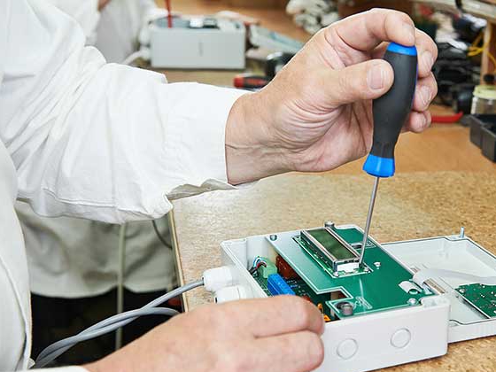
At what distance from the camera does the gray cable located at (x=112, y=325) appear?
980 mm
